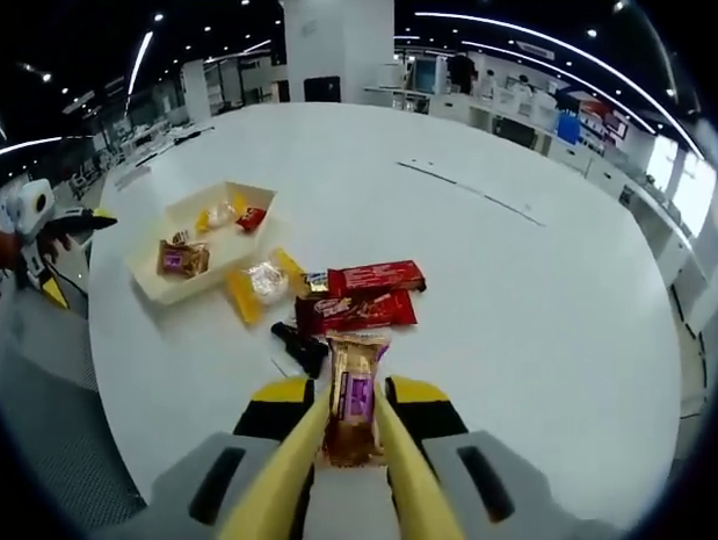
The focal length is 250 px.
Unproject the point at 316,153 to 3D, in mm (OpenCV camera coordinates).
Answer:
(-90, -248, 475)

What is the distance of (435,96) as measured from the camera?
1768mm

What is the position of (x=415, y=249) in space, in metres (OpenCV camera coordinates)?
(0.063, -0.023, 0.265)

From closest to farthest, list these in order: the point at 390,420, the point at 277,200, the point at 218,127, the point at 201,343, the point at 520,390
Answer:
the point at 390,420, the point at 520,390, the point at 201,343, the point at 277,200, the point at 218,127

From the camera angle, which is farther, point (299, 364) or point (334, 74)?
point (334, 74)

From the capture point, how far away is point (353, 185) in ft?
1.209

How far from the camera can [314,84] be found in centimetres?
216.0

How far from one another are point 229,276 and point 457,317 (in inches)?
8.24

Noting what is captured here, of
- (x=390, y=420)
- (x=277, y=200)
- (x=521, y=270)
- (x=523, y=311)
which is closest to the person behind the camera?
(x=390, y=420)

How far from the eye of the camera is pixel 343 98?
7.574 ft

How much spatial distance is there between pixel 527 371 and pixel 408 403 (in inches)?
6.04

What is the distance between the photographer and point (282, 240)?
27.4 cm

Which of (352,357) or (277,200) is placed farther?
(277,200)

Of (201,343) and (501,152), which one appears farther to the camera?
(501,152)

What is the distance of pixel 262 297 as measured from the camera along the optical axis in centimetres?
19.9

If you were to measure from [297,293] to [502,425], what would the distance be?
0.207 m

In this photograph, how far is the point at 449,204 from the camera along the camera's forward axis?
33.4 centimetres

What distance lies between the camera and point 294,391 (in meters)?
0.087

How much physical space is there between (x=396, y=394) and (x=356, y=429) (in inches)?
1.03

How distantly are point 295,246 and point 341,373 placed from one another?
0.605 feet

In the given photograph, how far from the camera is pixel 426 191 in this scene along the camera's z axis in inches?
14.24

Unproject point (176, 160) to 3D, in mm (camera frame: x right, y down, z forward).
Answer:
(-591, -360, 577)

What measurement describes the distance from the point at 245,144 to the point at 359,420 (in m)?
0.720
